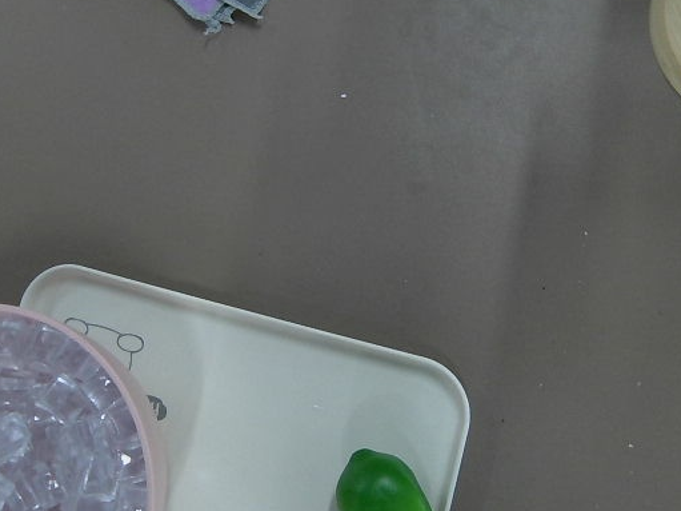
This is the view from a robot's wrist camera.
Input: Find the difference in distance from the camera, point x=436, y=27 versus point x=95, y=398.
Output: 8.7 cm
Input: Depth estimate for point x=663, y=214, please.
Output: 39.3 cm
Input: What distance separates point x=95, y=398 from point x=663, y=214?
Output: 35.8 cm
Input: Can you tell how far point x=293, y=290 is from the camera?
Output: 40.9 cm
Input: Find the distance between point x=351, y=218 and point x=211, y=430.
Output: 16.7 cm
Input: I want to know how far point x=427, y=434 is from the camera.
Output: 38.5 cm
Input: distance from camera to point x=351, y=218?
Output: 41.2 cm
